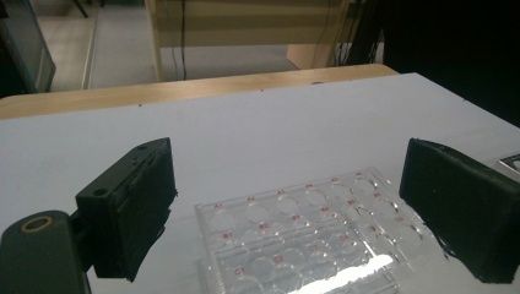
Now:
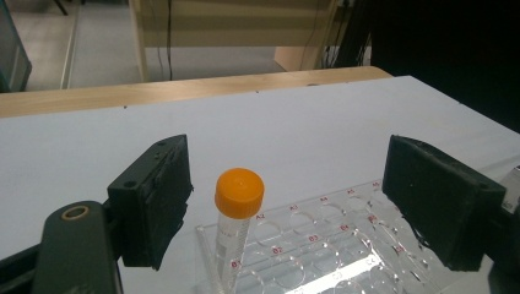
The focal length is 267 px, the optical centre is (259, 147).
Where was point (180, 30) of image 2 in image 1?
[194, 30]
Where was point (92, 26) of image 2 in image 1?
[111, 27]
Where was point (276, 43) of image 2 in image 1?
[288, 41]
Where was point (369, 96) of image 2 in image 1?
[372, 93]
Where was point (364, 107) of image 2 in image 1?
[366, 104]
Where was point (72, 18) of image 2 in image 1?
[92, 21]
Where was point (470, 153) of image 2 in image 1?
[468, 149]
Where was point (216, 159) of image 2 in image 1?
[221, 153]
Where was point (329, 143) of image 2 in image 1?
[328, 139]
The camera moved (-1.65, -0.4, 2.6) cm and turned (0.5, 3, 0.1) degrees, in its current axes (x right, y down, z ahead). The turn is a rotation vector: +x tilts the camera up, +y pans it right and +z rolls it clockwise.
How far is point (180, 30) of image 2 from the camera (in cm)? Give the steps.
Same point in image 1: (194, 30)
Lens distortion: small
Corrected for the turn = (194, 30) rotated by (-0.5, -3, -0.1) degrees = (179, 31)
Disparity in x = 179 - 180 = -1 px, too small to triangulate
Depth by eye ≈ 142.8 cm
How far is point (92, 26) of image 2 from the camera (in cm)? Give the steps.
Same point in image 1: (111, 27)
Lens distortion: small
Corrected for the turn = (111, 27) rotated by (-0.5, -3, -0.1) degrees = (93, 26)
Disparity in x = 93 - 92 = 1 px, too small to triangulate
Depth by eye ≈ 256.1 cm
